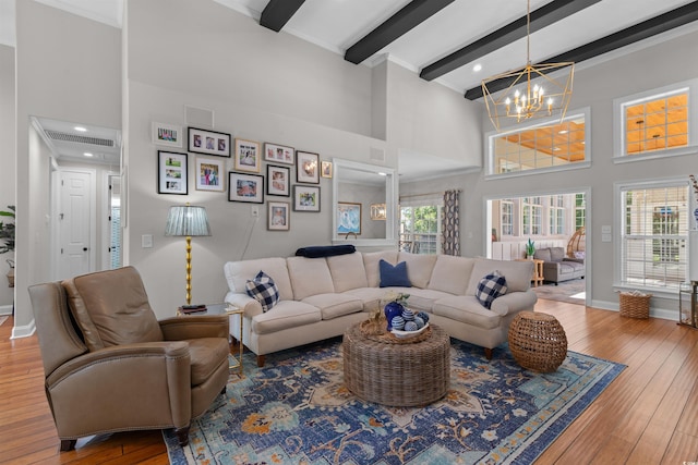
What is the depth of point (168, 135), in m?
3.508
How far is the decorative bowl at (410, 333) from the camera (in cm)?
243.4
